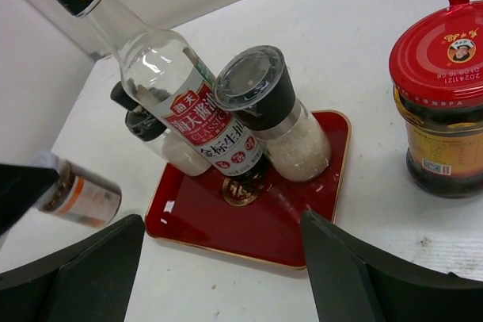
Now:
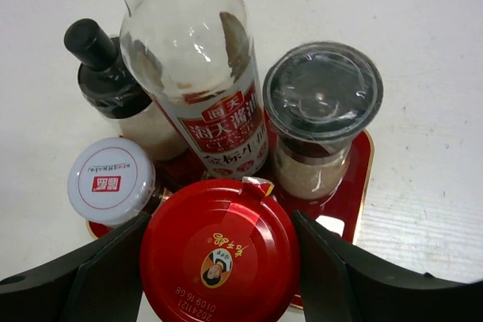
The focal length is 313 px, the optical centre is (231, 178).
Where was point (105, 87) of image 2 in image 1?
[138, 120]
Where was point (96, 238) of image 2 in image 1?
[151, 239]
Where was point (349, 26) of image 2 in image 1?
[336, 44]
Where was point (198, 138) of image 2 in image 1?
[182, 132]
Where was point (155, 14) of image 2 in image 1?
[126, 55]
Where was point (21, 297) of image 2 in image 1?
on the gripper
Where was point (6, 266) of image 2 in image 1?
hidden
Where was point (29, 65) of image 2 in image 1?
[120, 134]
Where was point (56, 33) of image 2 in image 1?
hidden
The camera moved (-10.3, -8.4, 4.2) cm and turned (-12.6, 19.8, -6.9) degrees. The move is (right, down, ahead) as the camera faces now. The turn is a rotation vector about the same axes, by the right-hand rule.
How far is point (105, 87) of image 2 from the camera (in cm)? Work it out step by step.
Same point in image 1: (138, 120)
Lens distortion: small
With the camera's turn undone = (138, 120) rotated by (12.6, -19.8, 6.9) degrees = (1, 2)
Shift in x = 1 - 105 = -104 px
Pixels from centre = 1 - 231 = -230 px
Depth = (focal length × move right - pixels from centre × move ahead) / shift = (313 × (-10.3) - (-230) × 4.2) / (-104) = (-3223.9 - (-966)) / (-104) = -2257.9 / (-104) = 21.7 cm
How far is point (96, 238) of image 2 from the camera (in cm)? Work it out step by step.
Same point in image 1: (151, 239)
Lens distortion: small
With the camera's turn undone = (151, 239) rotated by (12.6, -19.8, 6.9) degrees = (17, 154)
Shift in y = 154 - 238 = -84 px
Pixels from centre = 154 - 178 = -24 px
Depth = (focal length × move down - pixels from centre × move ahead) / shift = (313 × (-8.4) - (-24) × 4.2) / (-84) = (-2629.2 - (-100.8)) / (-84) = -2528.4 / (-84) = 30.1 cm
